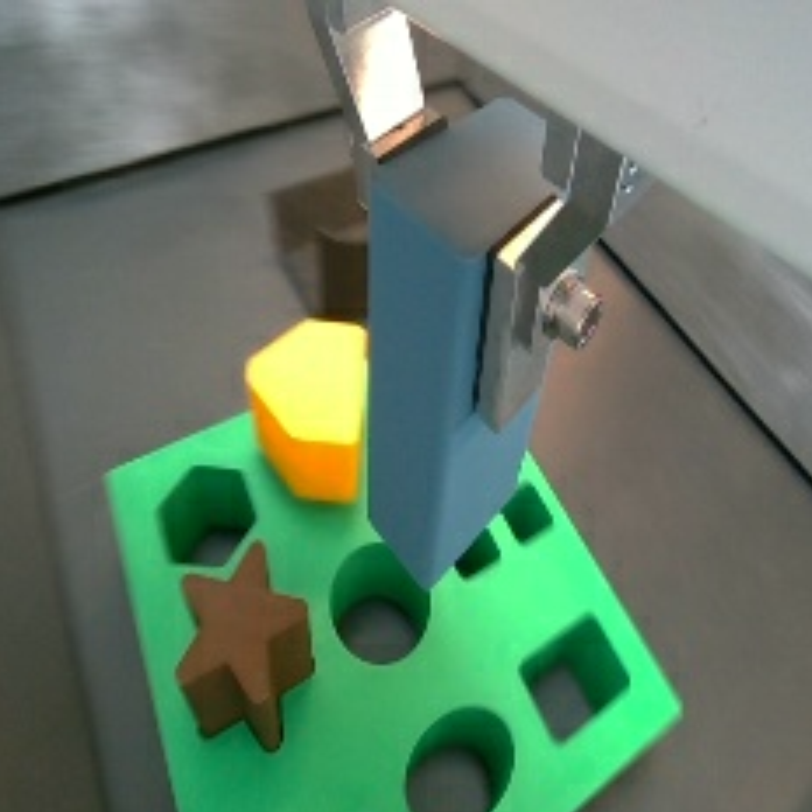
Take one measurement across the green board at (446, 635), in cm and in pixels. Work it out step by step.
True span: about 23.7 cm
Endpoints: (157, 700), (614, 598)
Span in pixels = sqrt((614 - 157)^2 + (700 - 598)^2) = 468 px
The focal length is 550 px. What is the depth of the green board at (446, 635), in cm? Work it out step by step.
Distance = focal length * true span / span in pixels = 550 * 23.7 / 468 = 27.9 cm
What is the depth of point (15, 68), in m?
0.460
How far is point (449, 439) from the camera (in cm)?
14.1
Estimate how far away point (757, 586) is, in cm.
37.6
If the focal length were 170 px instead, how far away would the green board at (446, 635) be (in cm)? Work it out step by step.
Distance = focal length * true span / span in pixels = 170 * 23.7 / 468 = 8.6 cm
